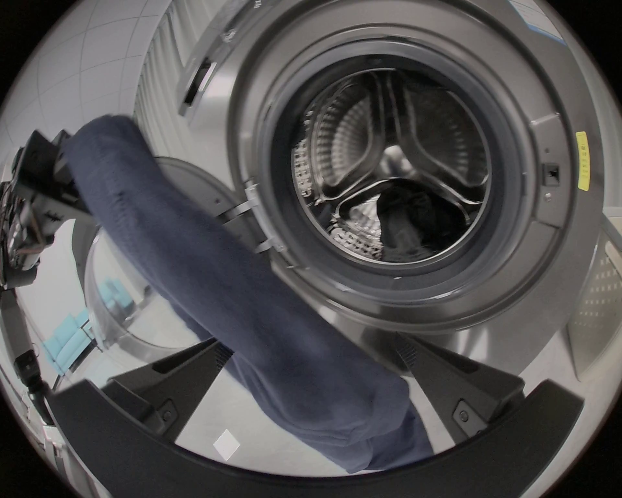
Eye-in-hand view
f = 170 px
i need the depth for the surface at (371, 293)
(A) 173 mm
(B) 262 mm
B
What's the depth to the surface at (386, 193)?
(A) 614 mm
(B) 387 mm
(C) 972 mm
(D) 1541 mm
B
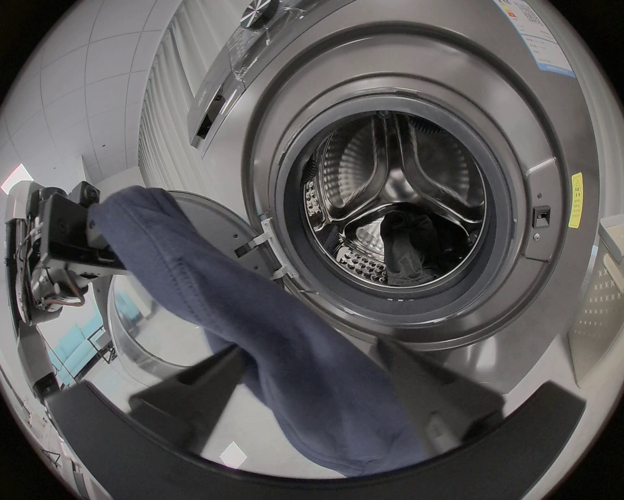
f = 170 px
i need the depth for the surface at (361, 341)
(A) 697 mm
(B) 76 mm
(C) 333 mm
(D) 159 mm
C
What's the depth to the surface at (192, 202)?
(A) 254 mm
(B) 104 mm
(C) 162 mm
A
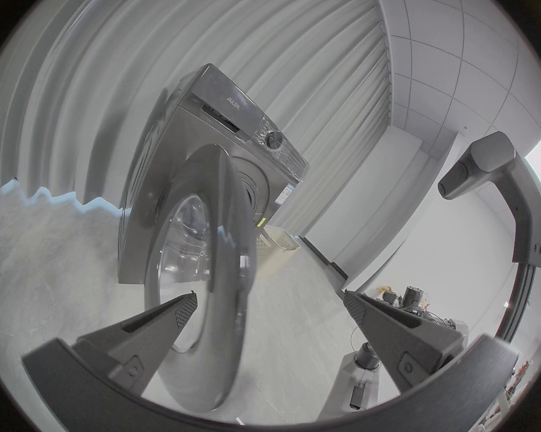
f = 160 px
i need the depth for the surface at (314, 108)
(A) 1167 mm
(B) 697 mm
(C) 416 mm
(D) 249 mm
A
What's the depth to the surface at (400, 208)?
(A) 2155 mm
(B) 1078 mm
A
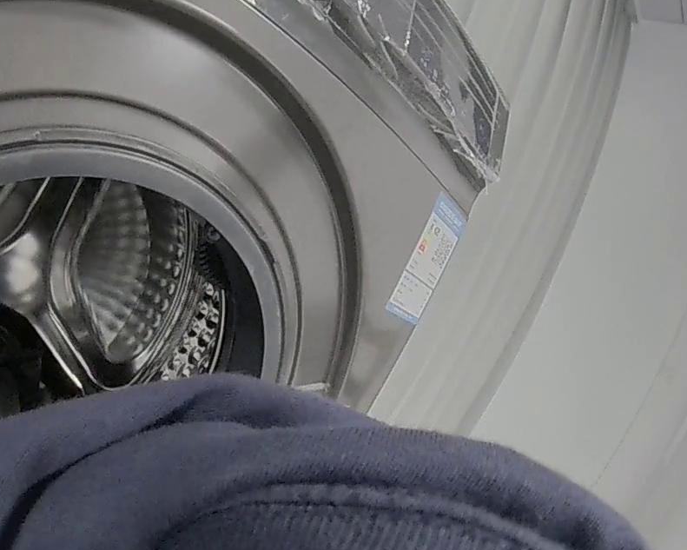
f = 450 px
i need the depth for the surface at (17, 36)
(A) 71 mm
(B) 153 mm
B
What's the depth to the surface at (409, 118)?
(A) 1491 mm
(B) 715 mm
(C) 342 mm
C
